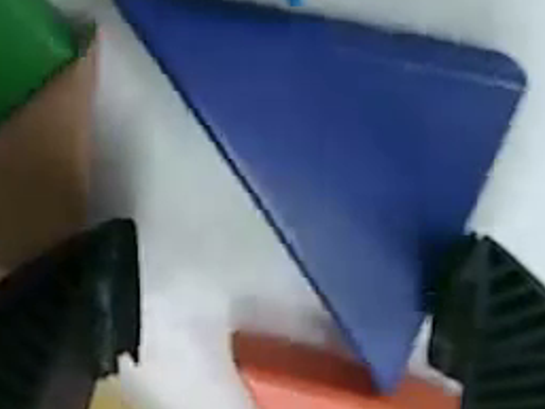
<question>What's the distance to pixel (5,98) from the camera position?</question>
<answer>Approximately 10.8 centimeters.</answer>
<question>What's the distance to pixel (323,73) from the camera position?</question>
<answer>Approximately 11.9 centimeters.</answer>
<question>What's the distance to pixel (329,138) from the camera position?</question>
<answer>Approximately 12.3 centimeters.</answer>
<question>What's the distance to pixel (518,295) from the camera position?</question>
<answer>Approximately 11.4 centimeters.</answer>
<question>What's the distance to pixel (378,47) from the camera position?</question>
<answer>Approximately 12.0 centimeters.</answer>
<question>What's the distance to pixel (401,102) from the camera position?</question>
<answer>Approximately 12.3 centimeters.</answer>
